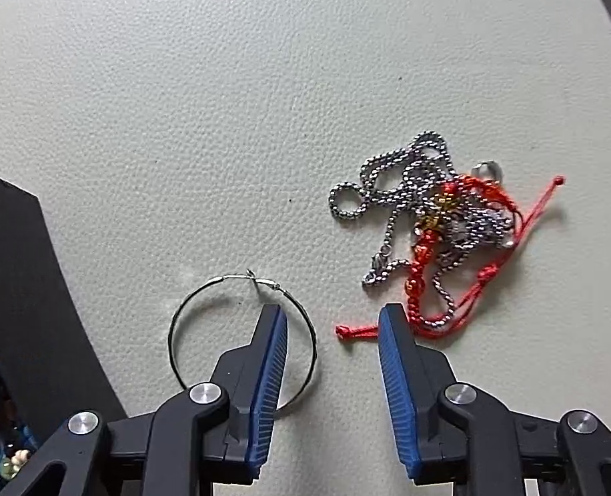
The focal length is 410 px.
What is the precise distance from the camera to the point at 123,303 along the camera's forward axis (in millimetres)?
131

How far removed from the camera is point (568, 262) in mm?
149

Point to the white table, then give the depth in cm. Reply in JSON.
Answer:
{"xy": [192, 93], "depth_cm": 14.0}

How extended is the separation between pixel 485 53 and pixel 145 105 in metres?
0.145

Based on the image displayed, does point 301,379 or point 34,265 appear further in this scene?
point 301,379

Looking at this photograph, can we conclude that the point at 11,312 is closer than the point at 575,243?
Yes

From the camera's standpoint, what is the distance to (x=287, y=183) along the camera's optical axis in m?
0.141

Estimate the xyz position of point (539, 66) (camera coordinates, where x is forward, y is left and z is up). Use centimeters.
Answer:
(15.7, -11.0, 8.4)

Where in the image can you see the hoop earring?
[240,339]

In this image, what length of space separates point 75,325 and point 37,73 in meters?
0.103

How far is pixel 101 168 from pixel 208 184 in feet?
0.136

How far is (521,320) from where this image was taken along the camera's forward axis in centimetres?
14.5

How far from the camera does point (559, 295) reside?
0.484ft

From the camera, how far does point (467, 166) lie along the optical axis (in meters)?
0.149

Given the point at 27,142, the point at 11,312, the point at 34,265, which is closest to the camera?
the point at 11,312

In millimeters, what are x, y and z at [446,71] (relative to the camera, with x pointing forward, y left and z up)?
(152, -58, 73)

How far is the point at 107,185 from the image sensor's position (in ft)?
0.439

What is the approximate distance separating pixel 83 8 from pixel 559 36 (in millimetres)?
232

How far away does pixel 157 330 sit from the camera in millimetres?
131
